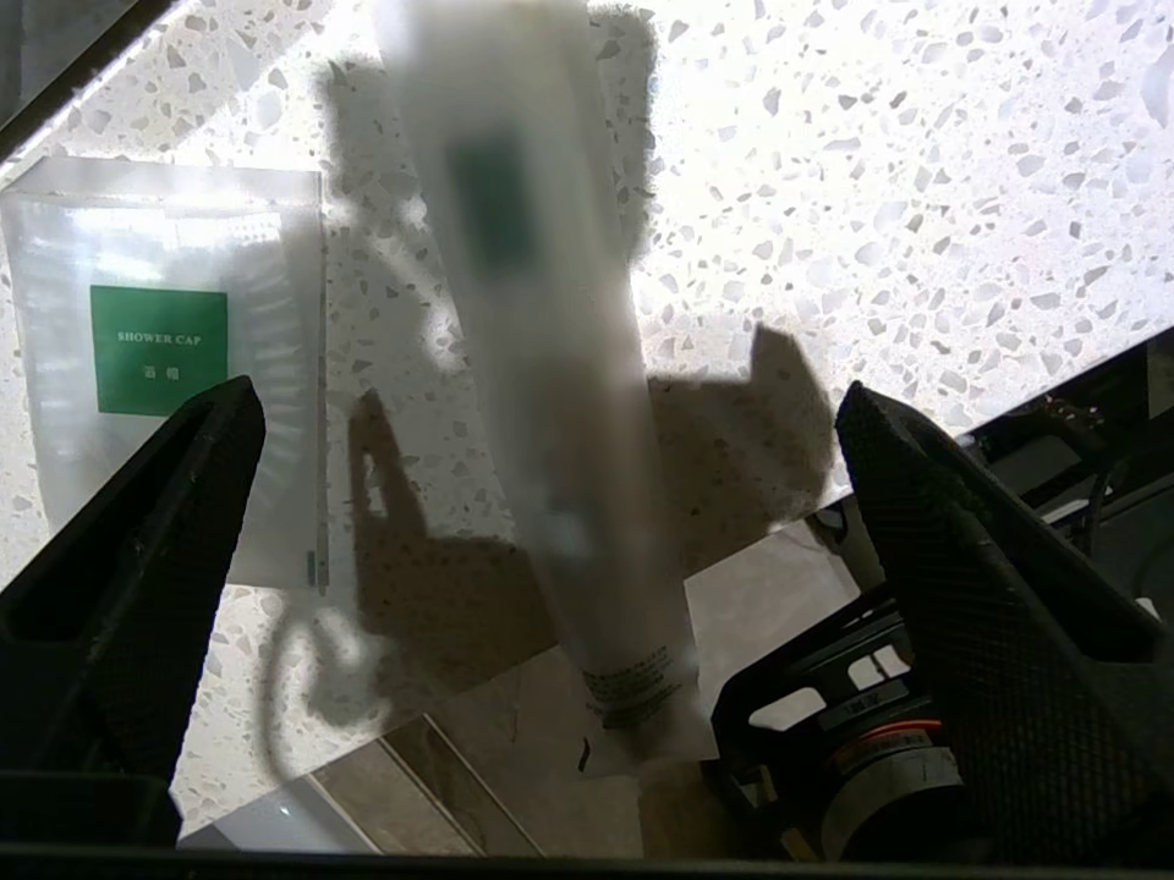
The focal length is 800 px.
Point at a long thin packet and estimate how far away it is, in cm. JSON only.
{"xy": [547, 402], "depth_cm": 17.2}
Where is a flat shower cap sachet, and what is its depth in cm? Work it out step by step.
Position in the image: (163, 353)
Edges: (25, 374), (319, 371)
Size in pixels = sqrt((319 - 25)**2 + (374 - 371)**2) = 294 px
Actual size ~ 6.5 cm
Distance from the camera = focal length * actual size / size in pixels = 800 * 6.5 / 294 = 17.7 cm
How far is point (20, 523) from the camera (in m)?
0.20
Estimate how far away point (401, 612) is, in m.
0.20
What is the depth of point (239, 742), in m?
0.23
